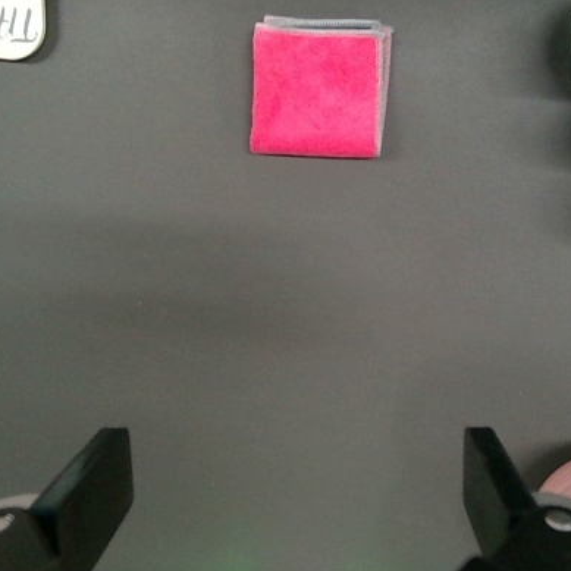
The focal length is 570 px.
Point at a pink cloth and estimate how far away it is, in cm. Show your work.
Position in the image: (317, 88)
Edges: (318, 157), (323, 19)
Size in pixels = sqrt((323 - 318)^2 + (157 - 19)^2) = 138 px
Physical size: about 12.1 cm
Depth = focal length * physical size / size in pixels = 570 * 12.1 / 138 = 50.0 cm
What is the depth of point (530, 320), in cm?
57.0
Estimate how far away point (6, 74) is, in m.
0.54
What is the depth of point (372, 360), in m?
0.59
